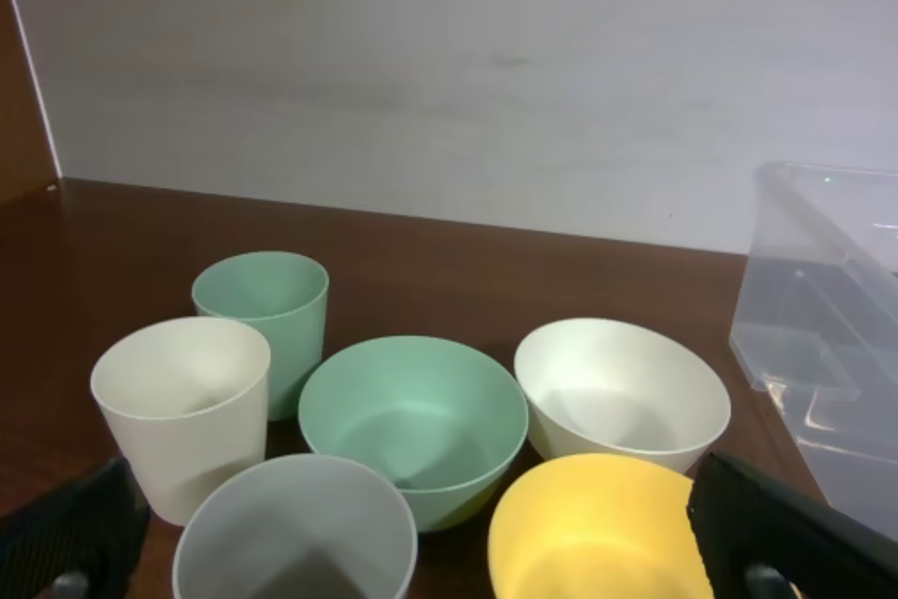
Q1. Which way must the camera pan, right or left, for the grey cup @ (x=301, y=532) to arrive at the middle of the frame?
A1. left

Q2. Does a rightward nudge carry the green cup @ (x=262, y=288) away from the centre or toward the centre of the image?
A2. toward the centre

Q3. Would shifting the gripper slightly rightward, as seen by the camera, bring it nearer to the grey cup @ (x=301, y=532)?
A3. no

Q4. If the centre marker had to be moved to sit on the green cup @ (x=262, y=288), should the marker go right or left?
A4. left

